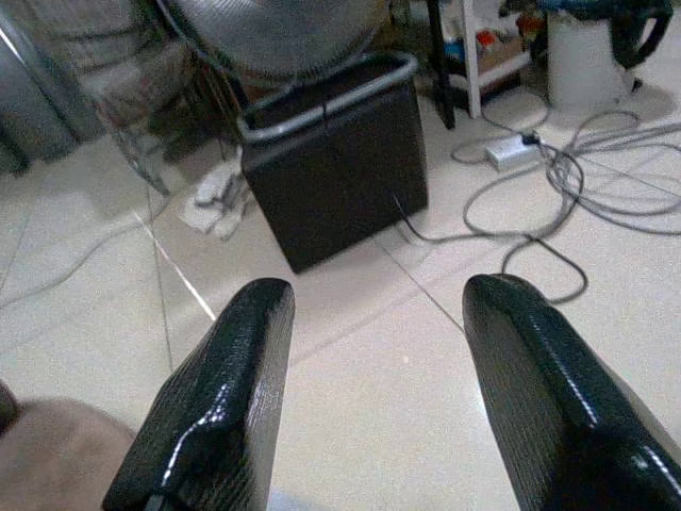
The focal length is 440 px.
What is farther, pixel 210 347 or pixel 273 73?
pixel 273 73

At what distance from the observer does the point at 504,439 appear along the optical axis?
0.08 metres

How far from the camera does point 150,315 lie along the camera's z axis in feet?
3.49

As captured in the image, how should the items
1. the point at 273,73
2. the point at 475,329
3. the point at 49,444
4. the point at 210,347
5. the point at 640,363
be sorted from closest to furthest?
the point at 210,347 < the point at 475,329 < the point at 49,444 < the point at 640,363 < the point at 273,73

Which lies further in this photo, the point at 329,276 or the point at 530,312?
the point at 329,276

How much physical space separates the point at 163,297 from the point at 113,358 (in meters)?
0.18

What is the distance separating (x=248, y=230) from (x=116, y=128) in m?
0.58

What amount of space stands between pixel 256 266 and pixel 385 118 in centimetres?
47.3

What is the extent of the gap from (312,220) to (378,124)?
0.811ft

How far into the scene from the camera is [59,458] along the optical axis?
0.39 m

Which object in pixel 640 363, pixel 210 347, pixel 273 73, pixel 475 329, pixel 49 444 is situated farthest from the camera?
pixel 273 73

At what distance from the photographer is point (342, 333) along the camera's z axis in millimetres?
867

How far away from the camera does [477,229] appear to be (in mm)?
969

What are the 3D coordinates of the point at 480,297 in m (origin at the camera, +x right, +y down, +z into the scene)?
(0.030, 0.009, 0.093)

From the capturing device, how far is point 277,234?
940 mm

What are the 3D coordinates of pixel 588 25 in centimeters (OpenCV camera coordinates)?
(58.0, -54.3, 101.6)

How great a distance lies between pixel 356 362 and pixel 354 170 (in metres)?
0.40

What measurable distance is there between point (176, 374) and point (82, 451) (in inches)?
16.65

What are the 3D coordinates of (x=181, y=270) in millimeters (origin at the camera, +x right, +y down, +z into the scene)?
(-431, 41, 1161)

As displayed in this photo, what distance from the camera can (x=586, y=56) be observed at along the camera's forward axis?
3.506ft

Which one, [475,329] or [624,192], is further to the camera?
[624,192]

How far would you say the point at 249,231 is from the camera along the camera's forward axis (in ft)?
3.95

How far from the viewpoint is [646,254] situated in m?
0.81
